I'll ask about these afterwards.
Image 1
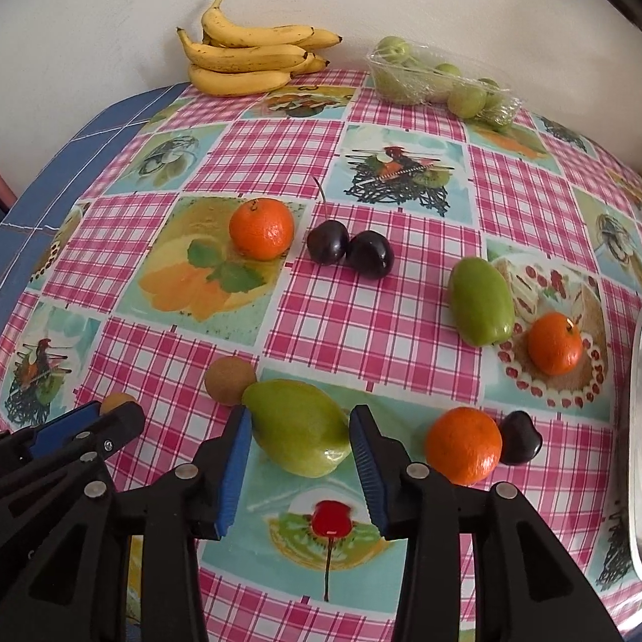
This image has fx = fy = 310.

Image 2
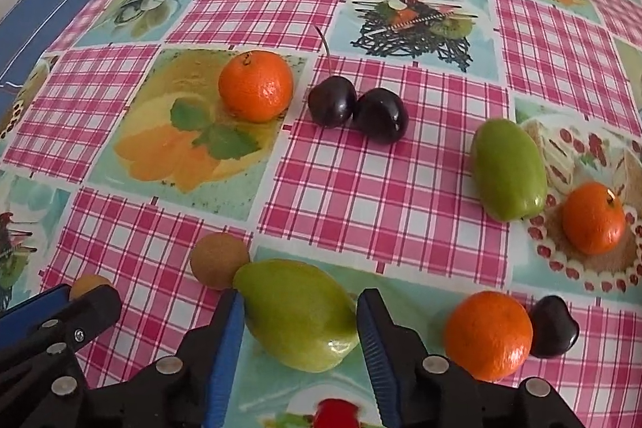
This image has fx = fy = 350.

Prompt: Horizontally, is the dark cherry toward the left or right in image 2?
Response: right

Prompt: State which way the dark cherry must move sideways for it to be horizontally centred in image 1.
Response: left

